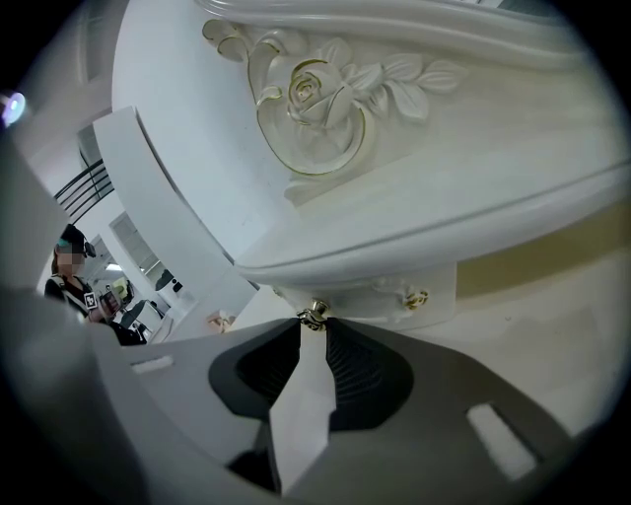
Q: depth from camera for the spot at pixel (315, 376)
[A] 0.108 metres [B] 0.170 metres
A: A
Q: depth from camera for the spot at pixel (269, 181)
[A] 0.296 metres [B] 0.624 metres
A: A
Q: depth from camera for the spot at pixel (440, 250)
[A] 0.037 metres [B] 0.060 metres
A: A
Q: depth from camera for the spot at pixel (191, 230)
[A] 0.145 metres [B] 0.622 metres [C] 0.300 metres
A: B
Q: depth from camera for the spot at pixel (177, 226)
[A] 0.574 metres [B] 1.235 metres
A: A
